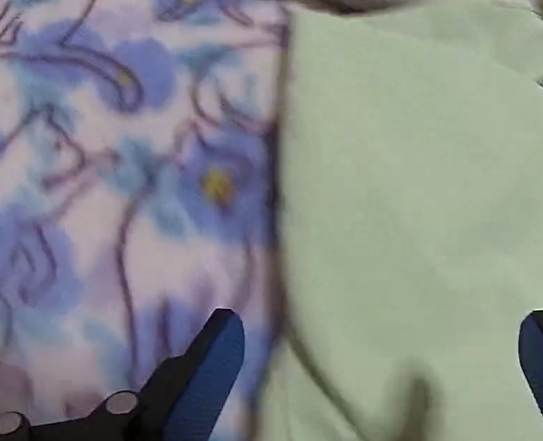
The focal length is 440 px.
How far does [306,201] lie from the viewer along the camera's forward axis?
0.552 ft

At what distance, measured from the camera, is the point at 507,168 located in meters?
0.188

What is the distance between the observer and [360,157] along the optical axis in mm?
178

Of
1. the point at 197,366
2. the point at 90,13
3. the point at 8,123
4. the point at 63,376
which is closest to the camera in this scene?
the point at 197,366

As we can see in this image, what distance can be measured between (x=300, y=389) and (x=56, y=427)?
0.298 ft

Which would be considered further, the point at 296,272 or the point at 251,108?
the point at 251,108

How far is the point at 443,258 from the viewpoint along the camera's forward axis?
169 millimetres

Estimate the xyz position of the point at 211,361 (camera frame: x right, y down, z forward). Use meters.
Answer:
(-0.015, 0.032, 0.097)

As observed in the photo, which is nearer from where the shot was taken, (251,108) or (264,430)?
(264,430)

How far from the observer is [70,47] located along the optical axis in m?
0.181

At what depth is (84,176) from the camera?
165mm

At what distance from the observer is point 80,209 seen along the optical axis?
16.0 centimetres

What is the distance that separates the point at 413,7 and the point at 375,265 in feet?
0.457

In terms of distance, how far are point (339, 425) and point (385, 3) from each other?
0.681 ft

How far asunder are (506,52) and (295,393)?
0.200m

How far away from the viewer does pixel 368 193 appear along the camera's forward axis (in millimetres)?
173

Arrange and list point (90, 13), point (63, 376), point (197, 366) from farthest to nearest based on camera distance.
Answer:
point (90, 13), point (63, 376), point (197, 366)

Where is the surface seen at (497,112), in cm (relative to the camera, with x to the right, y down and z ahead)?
(11.2, -5.5, 19.4)

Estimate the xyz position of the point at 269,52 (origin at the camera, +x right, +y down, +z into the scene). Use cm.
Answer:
(-0.3, -8.2, 20.6)

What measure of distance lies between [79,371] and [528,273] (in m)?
0.196

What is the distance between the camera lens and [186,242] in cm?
16.7

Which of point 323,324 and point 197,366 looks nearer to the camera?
point 197,366
